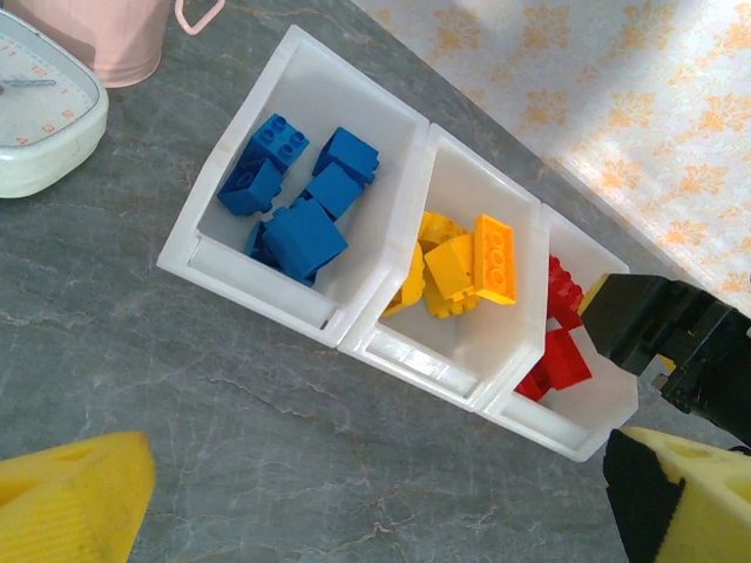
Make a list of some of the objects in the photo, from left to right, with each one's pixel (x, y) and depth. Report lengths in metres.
1. white kitchen scale: [53, 110]; 0.251 m
2. pink metal bucket: [121, 41]; 0.282 m
3. blue toy brick: [251, 188]; 0.298 m
4. blue toy brick: [255, 248]; 0.299 m
5. blue toy brick: [276, 140]; 0.318 m
6. blue toy brick: [303, 238]; 0.280 m
7. white plastic bin: [318, 92]; 0.341 m
8. blue toy brick: [333, 188]; 0.338 m
9. blue toy brick: [359, 160]; 0.361 m
10. yellow toy brick: [411, 291]; 0.340 m
11. yellow toy brick: [435, 229]; 0.396 m
12. yellow toy brick: [438, 306]; 0.378 m
13. yellow toy brick: [450, 264]; 0.340 m
14. white plastic bin: [467, 360]; 0.363 m
15. yellow toy brick: [494, 271]; 0.329 m
16. red toy brick: [535, 385]; 0.384 m
17. red toy brick: [562, 363]; 0.387 m
18. white plastic bin: [574, 422]; 0.395 m

